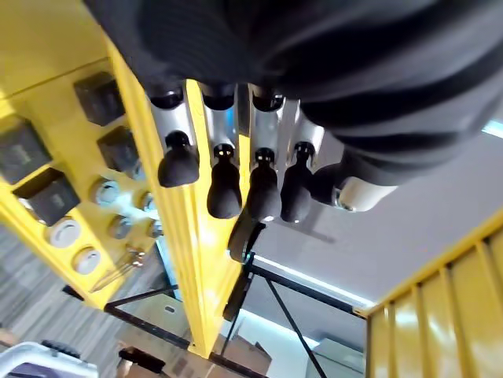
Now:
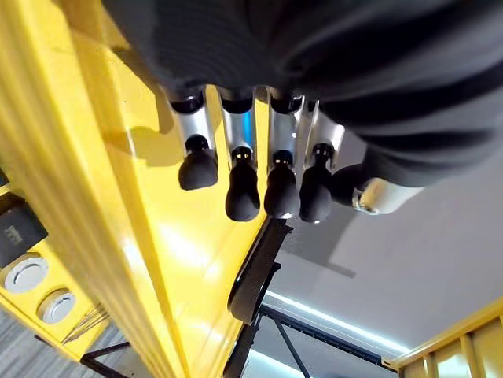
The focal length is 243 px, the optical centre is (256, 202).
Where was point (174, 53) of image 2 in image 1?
on the gripper
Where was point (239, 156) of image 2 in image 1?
[221, 153]
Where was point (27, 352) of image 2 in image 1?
[56, 303]
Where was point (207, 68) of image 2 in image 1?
on the gripper
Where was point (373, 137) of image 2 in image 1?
on the gripper
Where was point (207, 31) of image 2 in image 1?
on the gripper
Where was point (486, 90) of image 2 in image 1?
on the gripper
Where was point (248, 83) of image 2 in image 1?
on the gripper
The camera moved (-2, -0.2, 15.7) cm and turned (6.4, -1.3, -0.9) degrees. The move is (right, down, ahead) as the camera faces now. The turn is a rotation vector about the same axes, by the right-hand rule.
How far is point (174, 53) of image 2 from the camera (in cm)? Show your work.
Same point in image 1: it moves with the camera, so can't triangulate
Depth by eye ≈ 6.3 cm
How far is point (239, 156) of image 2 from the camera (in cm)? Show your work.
Same point in image 1: (221, 153)
Lens distortion: small
Without the rotation = (221, 153) rotated by (-6.4, 1.3, 0.9) degrees = (228, 180)
Disparity in y = 180 - 156 = 24 px
Pixels from centre = 180 - 202 = -22 px
Depth = (focal length × move down - pixels from centre × move ahead) / disparity = (243 × (-0.2) - (-22) × 15.7) / 24 = (-48.6 - (-345.4)) / 24 = 296.8 / 24 = 12.4 cm
